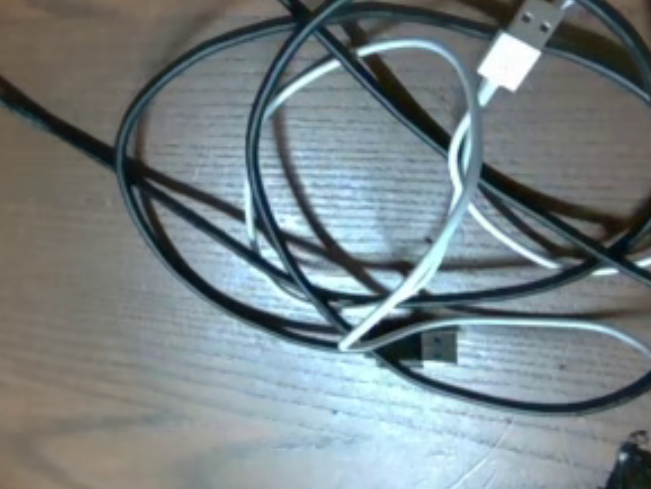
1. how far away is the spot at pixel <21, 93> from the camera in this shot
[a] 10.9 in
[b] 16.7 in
a
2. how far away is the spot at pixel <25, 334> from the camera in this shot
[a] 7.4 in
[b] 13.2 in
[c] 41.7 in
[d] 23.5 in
b
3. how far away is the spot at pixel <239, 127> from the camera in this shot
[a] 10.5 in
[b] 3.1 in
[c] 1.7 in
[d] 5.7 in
a
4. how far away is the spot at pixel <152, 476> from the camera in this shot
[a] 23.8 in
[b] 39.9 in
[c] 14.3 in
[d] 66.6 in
c
